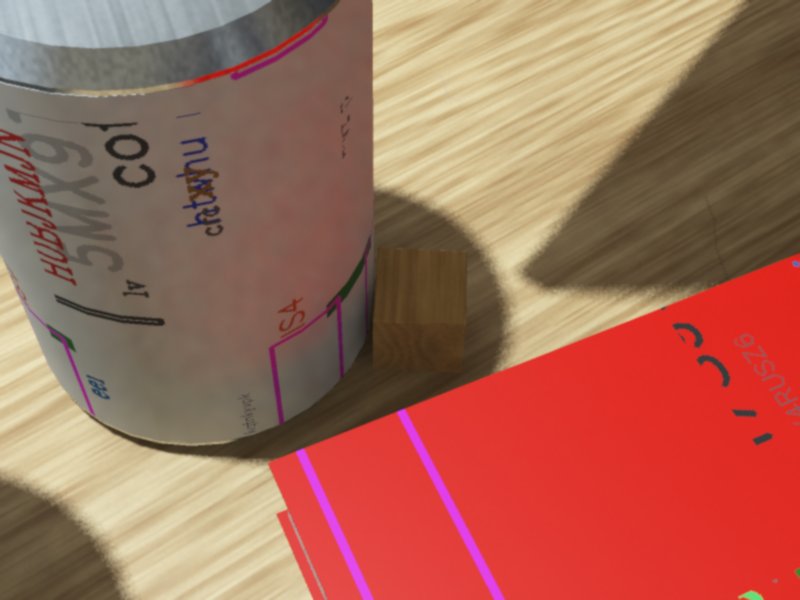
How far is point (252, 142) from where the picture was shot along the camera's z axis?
7.04 inches

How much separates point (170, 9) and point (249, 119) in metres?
0.019

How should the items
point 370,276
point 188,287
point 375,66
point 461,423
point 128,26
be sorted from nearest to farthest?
point 128,26 → point 188,287 → point 461,423 → point 370,276 → point 375,66

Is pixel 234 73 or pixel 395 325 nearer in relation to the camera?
pixel 234 73

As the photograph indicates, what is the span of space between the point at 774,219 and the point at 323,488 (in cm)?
13.5

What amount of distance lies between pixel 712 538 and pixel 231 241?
10.1 centimetres

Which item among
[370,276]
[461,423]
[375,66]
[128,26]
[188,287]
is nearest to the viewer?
[128,26]

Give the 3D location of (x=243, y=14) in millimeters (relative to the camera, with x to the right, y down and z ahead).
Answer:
(-22, -39, 165)

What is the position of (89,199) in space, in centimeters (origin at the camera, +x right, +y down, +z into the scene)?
(-4.7, -1.5, 18.2)

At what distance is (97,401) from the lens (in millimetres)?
240

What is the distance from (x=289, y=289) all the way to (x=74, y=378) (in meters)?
0.054

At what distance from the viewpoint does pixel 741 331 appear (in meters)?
0.241

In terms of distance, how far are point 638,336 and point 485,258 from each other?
51mm

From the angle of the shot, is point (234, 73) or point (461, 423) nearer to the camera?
point (234, 73)

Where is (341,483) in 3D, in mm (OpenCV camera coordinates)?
(-11, 34, 220)

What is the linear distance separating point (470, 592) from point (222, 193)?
0.269ft

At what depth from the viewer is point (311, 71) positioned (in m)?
0.177

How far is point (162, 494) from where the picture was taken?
0.801 feet

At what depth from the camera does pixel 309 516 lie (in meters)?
0.217

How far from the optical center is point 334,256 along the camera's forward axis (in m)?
0.219

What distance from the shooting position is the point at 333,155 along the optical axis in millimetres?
198

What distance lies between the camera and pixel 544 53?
0.319 m
